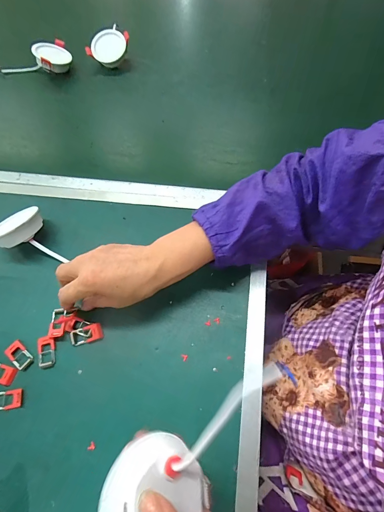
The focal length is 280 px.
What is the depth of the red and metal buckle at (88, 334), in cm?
33.0
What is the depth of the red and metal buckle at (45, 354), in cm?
32.4
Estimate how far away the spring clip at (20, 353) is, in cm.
32.3
